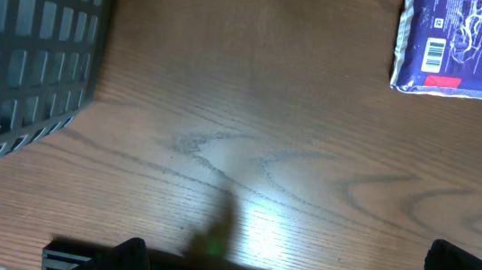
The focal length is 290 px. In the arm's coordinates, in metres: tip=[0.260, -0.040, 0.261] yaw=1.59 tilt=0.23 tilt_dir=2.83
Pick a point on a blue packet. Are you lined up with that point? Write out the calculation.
Blue packet: at (464, 35)
Going straight down, the gripper lands at: (267, 127)
Gap right in the picture ≈ 0.202 m
Gap up in the picture ≈ 0.105 m
Picture right, in the arm's axes = (cos(yaw), sin(yaw)) = (cos(1.59), sin(1.59)) = (-0.019, 1.000)
Picture up, in the arm's axes = (-sin(yaw), cos(yaw)) = (-1.000, -0.019)
Move = gap right × picture right + gap up × picture up = 0.202 × (-0.019, 1.000) + 0.105 × (-1.000, -0.019) = (-0.109, 0.200) m
New position = tip + move = (0.260, -0.040) + (-0.109, 0.200) = (0.151, 0.160) m
Length of the move = √((-0.109)² + 0.200²) = 0.228 m
Lined up (within 0.02 m)? 0.228 ≥ 0.02, so no
